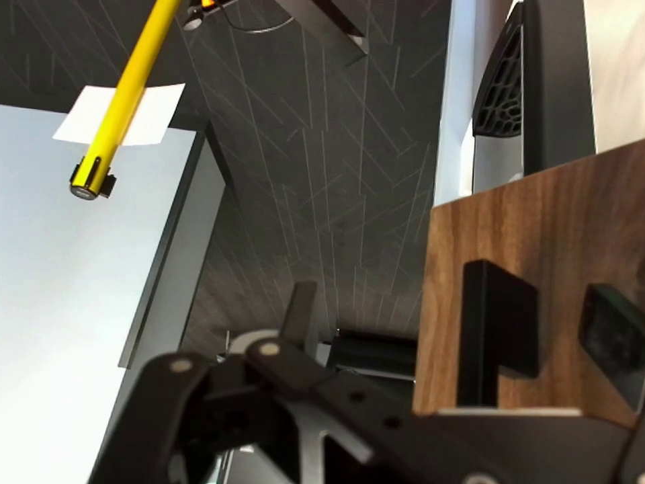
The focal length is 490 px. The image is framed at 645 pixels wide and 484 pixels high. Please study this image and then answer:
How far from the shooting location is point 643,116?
0.682 m

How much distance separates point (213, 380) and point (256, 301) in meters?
5.129

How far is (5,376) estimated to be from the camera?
2109 millimetres

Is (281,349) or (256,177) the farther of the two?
(256,177)

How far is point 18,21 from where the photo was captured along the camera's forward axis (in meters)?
2.283

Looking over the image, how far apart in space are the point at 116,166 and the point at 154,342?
0.895 m

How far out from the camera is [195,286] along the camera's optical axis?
2673 millimetres

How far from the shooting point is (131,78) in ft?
4.809

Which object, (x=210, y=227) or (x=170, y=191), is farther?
(x=210, y=227)

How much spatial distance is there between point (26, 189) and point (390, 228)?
2042mm

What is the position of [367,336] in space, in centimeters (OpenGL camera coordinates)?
(51.3, -107.6, -558.3)

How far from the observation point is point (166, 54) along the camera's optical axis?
7.207 ft

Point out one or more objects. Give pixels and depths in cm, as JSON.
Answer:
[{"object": "yellow pole", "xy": [134, 77], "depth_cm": 146.7}, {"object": "white sheet", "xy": [159, 115], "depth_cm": 140.7}]

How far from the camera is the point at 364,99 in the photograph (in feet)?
7.256

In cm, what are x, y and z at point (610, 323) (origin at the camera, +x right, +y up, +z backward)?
(8.2, -2.3, -13.6)

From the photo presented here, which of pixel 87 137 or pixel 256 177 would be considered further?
pixel 256 177

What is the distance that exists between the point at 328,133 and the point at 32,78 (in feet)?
5.050

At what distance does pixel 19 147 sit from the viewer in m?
2.614
